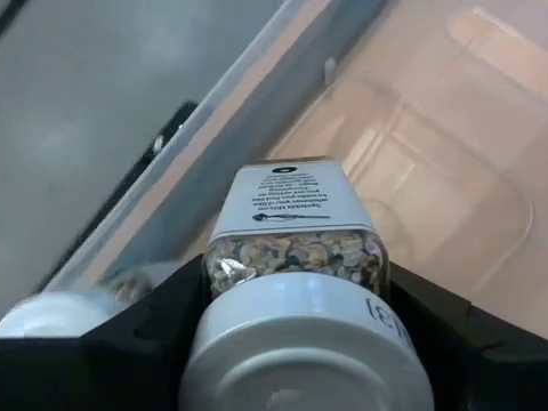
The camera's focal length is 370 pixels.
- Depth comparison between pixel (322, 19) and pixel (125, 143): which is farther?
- Pixel (125, 143).
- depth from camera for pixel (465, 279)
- Approximately 175 mm.
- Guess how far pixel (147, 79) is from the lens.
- Approximately 1090 mm.
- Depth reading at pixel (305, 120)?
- Approximately 191 mm.
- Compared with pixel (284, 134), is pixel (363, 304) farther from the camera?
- No.
